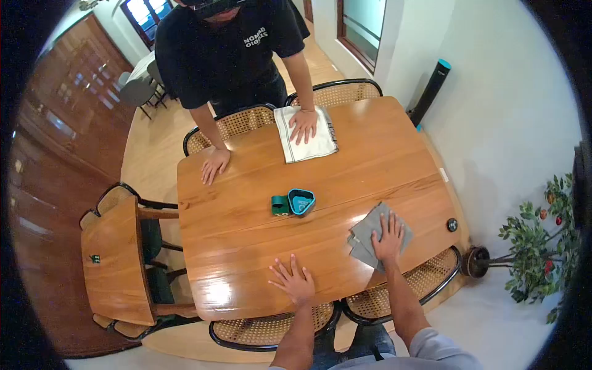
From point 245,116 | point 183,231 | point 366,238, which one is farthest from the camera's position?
point 245,116

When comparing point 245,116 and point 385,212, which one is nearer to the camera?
point 385,212

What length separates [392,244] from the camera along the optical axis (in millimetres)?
585

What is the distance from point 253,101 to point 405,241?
898 millimetres

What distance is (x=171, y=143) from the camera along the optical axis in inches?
73.07

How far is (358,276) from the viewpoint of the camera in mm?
591

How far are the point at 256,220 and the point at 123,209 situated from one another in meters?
0.853

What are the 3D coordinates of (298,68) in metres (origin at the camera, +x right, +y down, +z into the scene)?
(0.005, -0.435, 0.588)

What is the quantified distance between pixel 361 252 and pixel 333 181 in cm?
28.1

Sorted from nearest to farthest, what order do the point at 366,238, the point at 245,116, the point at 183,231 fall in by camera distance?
1. the point at 366,238
2. the point at 183,231
3. the point at 245,116

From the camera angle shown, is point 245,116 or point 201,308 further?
point 245,116

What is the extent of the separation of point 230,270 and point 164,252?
48.09 inches

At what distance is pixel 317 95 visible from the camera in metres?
0.850

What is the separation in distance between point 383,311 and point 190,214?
86.9 centimetres

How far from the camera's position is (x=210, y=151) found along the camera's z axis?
0.816 metres

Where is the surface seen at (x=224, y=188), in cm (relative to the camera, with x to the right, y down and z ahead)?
(-30.1, 0.0, 75.2)

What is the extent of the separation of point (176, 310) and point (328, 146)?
1.393 m

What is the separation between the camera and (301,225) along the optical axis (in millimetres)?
674

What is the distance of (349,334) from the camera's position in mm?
1123

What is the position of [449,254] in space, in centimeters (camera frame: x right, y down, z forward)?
(63.8, 27.3, 56.7)

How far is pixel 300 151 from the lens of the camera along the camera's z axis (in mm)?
755

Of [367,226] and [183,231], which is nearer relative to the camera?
[367,226]

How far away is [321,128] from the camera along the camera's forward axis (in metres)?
0.785
